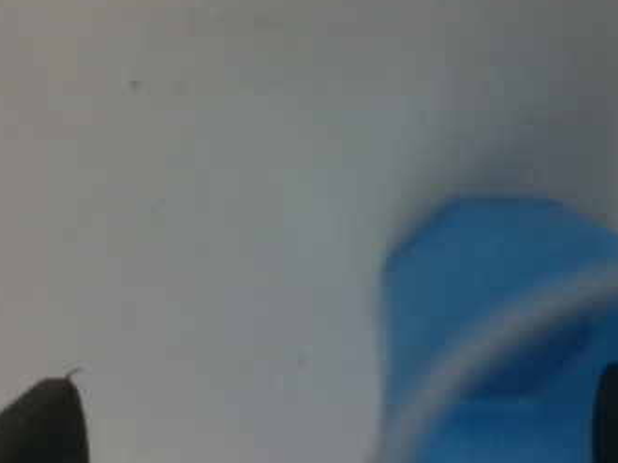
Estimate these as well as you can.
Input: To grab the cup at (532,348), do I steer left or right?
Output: Right!
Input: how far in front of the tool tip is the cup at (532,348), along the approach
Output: Something like 6 centimeters.
